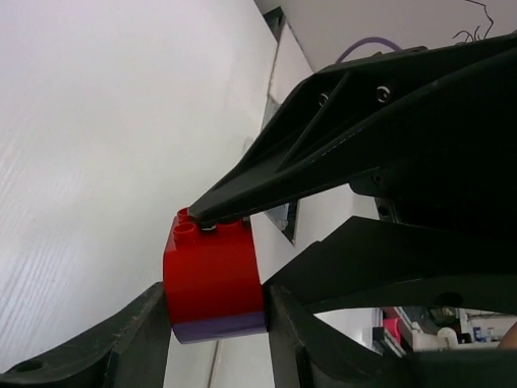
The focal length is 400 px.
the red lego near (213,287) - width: 31 mm
